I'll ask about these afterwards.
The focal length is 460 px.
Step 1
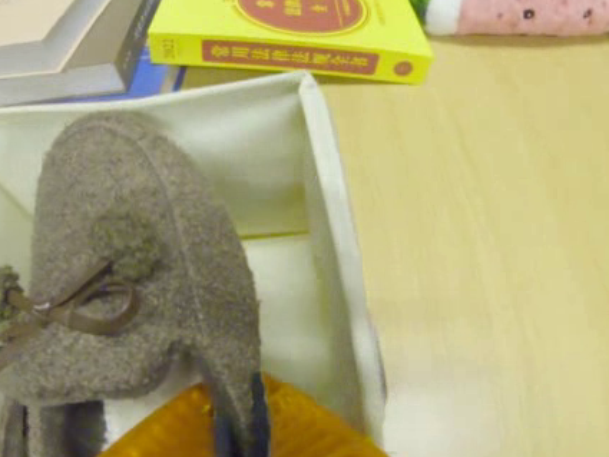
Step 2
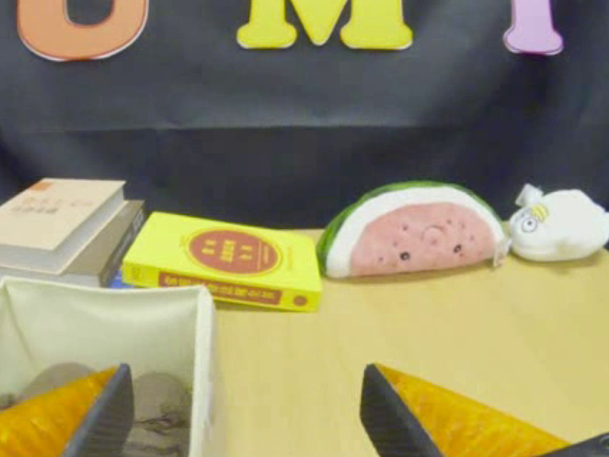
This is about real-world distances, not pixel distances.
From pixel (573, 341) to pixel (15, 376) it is 25.1 in.
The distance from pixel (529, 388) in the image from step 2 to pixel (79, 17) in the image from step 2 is 41.3 in.
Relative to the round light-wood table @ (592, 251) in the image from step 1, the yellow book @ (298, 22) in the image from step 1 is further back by 3.3 in.
